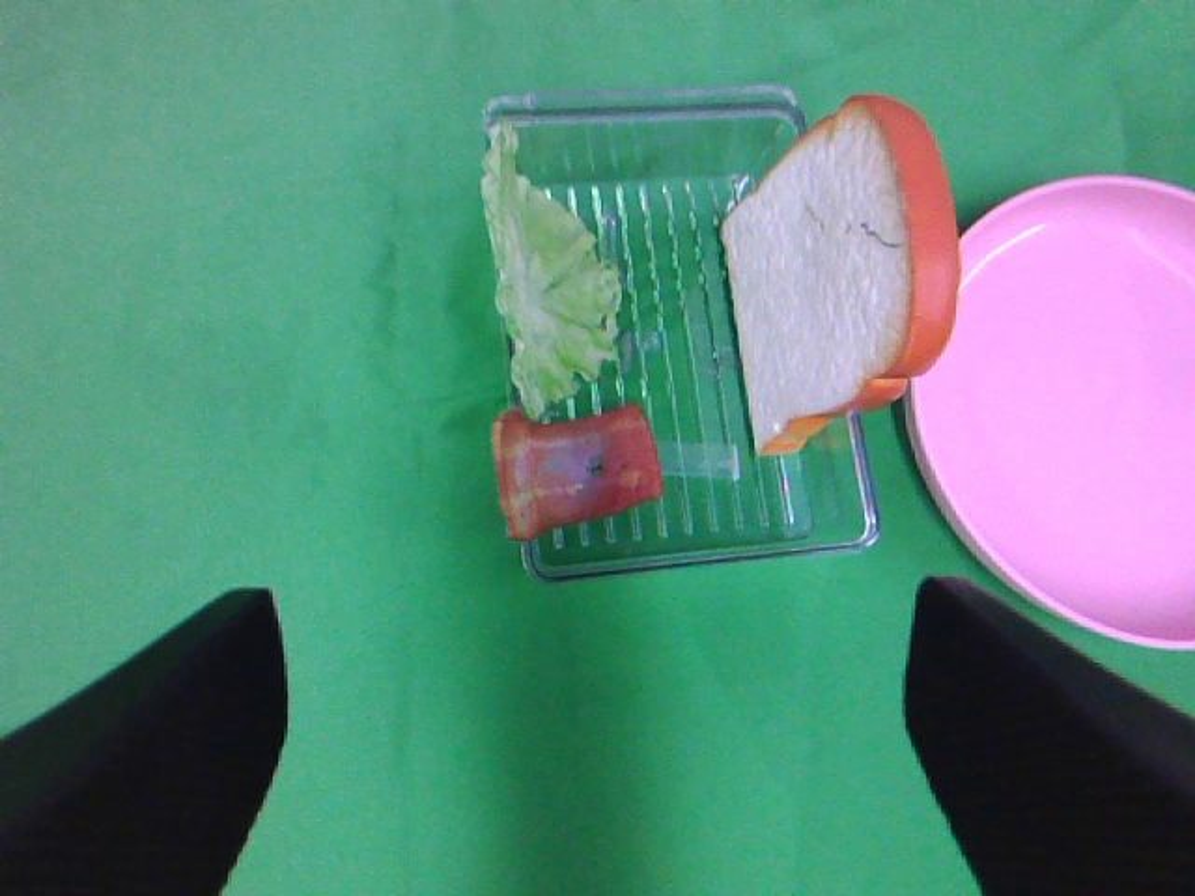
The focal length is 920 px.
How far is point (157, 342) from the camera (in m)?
0.373
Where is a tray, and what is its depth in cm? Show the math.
Position in the image: (654, 167)
Opposite edges: (662, 91), (702, 560)
Apparent span = √((702 − 662)² + (560 − 91)²) = 471 px
True span ≈ 19.5 cm
Distance = focal length × true span ÷ apparent span = 920 × 19.5 ÷ 471 = 38.1 cm
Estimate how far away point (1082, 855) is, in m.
0.084
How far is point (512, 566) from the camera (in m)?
0.370
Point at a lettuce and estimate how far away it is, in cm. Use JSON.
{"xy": [557, 297], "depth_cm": 38.8}
